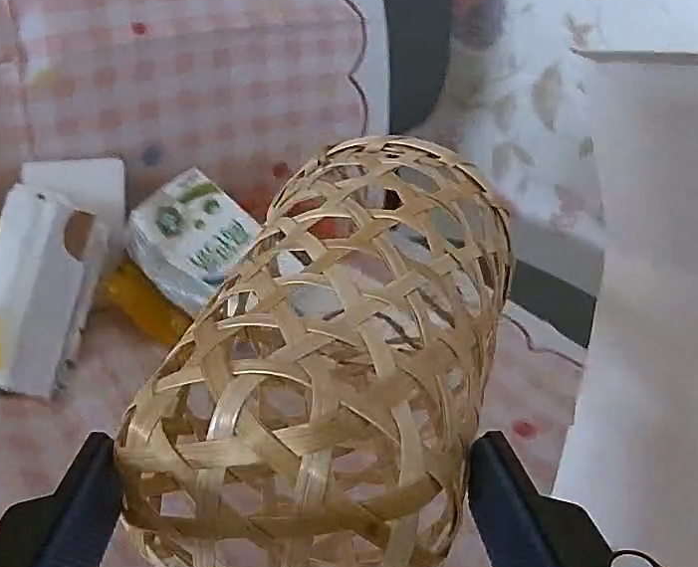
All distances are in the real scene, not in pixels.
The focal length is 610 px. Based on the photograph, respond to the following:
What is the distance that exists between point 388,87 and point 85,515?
1.610 feet

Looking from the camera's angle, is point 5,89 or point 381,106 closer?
point 5,89

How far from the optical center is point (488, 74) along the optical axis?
731mm

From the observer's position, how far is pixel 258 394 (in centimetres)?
10.4

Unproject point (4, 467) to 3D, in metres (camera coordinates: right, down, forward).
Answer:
(-0.167, 0.091, 0.257)

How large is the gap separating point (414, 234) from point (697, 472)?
148 millimetres

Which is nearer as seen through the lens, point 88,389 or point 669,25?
point 88,389

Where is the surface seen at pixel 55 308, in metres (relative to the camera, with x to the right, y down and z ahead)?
(-0.174, 0.015, 0.336)

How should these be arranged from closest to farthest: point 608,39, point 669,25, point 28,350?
point 28,350 < point 669,25 < point 608,39

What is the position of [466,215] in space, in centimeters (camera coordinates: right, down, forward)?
(3.3, -1.9, 17.1)

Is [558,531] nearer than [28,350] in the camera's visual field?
Yes

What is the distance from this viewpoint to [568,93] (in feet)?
2.186

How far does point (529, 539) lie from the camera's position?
83 mm

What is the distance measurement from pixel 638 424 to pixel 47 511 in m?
0.208

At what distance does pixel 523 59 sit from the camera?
69.1cm

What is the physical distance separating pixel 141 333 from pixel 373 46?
307 mm

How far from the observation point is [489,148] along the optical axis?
0.766 meters

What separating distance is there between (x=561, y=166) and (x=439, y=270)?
2.033 feet

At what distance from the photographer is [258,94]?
455 millimetres

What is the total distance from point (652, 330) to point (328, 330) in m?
0.155

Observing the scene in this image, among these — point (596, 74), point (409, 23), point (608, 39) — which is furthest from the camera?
point (608, 39)

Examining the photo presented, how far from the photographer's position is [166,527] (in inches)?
3.89

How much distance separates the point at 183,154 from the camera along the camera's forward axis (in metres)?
0.438
